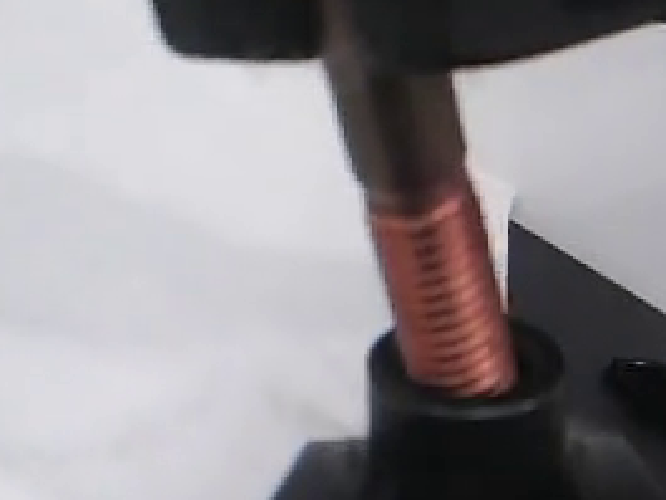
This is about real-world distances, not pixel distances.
The straight-line distance between pixel (197, 257) and pixel (441, 89) is 411 millimetres.
In camera coordinates, pixel (516, 217) has a depth of 706 millimetres.
For pixel (260, 448) versus pixel (639, 79), closer to the camera is pixel (260, 448).
The z-distance from the camera to pixel (197, 257) is 506 millimetres.
Depth-wise, of pixel (441, 89) and pixel (99, 94), the nearer is pixel (441, 89).
The distance from the camera to pixel (1, 141) is 498 millimetres.
